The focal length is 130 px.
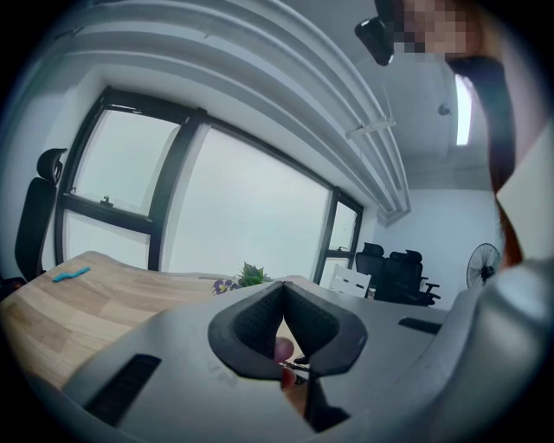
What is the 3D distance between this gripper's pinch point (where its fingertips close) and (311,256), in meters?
1.588

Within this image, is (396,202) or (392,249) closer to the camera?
(396,202)

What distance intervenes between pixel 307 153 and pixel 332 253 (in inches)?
54.24

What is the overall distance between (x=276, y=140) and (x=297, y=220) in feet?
2.694

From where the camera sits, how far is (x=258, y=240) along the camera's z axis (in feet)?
3.894

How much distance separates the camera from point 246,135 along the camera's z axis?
3.184 ft

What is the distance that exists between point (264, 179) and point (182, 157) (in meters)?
0.690

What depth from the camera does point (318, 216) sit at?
1.602m

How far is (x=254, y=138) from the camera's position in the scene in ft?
3.310

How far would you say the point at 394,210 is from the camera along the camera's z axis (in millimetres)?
2366

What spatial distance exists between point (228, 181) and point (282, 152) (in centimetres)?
58.0

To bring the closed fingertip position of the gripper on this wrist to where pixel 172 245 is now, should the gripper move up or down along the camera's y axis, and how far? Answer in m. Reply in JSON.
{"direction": "down", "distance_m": 0.136}

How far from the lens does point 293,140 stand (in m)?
0.961

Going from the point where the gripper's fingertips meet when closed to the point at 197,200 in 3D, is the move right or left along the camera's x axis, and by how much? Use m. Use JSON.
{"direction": "left", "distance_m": 0.614}

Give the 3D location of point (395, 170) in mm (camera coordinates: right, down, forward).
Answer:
(1353, -578, 1157)

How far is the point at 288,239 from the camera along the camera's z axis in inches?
54.15

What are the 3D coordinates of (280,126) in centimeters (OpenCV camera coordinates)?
(2.0, -67.4, 82.7)

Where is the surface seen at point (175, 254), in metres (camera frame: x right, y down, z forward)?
(-0.778, 0.266, 0.823)

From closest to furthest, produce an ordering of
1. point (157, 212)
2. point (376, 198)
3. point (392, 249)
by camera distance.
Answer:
1. point (157, 212)
2. point (376, 198)
3. point (392, 249)

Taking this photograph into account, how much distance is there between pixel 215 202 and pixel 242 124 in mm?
653

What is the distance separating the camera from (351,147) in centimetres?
112.9

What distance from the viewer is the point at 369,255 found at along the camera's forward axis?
1525 millimetres

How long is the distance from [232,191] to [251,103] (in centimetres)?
66.8

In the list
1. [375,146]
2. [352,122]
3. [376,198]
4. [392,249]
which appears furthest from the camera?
[392,249]

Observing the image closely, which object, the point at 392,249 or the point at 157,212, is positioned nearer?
the point at 157,212

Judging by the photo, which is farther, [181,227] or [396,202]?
[396,202]

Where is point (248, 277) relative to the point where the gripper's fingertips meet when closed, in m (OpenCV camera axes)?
(-0.118, 0.162, 0.350)
